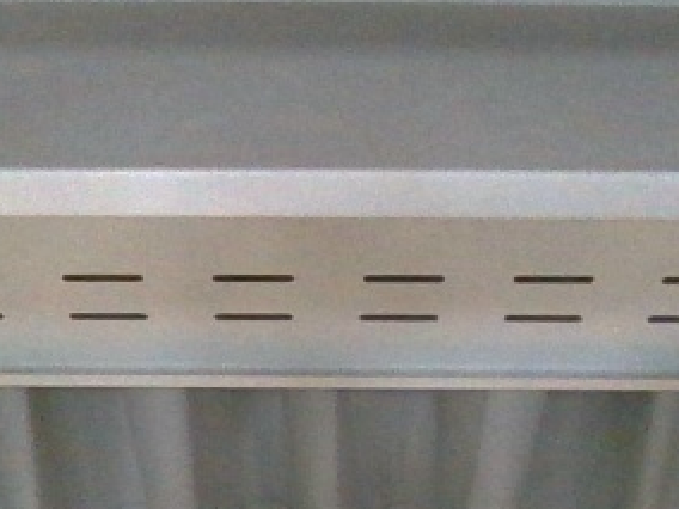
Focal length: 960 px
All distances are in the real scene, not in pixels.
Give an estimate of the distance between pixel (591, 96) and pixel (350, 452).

roughly 13.1 in

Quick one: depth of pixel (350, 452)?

roughly 26.9 in

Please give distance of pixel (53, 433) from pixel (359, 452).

roughly 8.9 in

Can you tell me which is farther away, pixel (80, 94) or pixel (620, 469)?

pixel (620, 469)

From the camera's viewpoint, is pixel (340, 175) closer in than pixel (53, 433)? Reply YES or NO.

YES

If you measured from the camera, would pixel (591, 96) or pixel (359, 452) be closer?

pixel (591, 96)

